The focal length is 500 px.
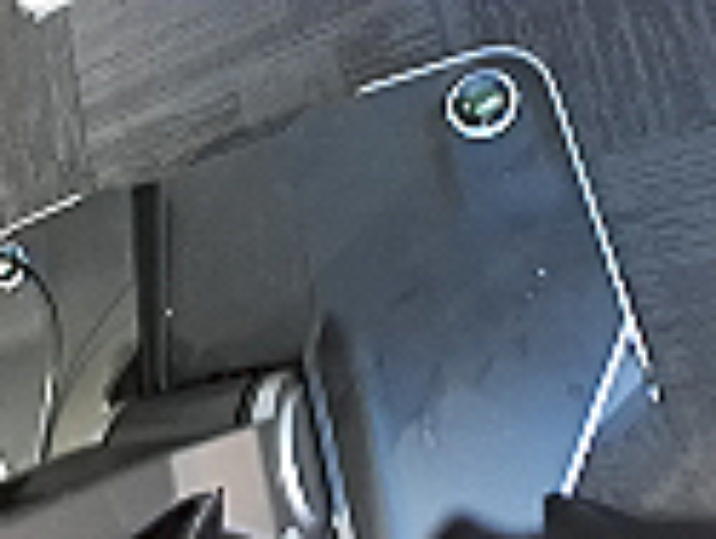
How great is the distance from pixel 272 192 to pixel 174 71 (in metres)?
0.462

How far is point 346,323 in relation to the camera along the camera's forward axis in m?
0.428

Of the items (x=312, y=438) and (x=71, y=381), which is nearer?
(x=312, y=438)

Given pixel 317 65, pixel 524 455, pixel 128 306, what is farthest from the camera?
pixel 317 65

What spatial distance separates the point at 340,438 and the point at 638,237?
0.460 m

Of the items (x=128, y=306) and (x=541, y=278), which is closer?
(x=541, y=278)

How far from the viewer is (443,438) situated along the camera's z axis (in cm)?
39.2

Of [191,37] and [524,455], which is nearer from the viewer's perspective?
[524,455]

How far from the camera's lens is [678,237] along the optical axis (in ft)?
2.084

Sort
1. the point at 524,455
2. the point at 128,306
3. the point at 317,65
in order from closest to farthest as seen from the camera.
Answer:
1. the point at 524,455
2. the point at 128,306
3. the point at 317,65

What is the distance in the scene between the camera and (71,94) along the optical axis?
883 millimetres

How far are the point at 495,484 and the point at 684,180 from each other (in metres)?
0.467

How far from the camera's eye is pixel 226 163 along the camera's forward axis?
21.47 inches

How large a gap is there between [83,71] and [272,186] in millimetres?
620

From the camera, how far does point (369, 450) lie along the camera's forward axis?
0.403 metres

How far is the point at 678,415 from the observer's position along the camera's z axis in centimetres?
61.4

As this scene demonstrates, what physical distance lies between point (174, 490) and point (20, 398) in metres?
0.386

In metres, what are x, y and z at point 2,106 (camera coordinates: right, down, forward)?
(-0.708, -0.327, 0.925)

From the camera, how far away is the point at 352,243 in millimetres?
441

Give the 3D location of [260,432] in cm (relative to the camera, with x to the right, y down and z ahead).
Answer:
(-6.5, 10.9, 32.7)

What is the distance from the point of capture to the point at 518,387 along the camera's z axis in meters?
0.386

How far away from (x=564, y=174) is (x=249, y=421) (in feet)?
0.986

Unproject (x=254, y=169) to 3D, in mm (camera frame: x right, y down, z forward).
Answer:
(-112, -108, 532)
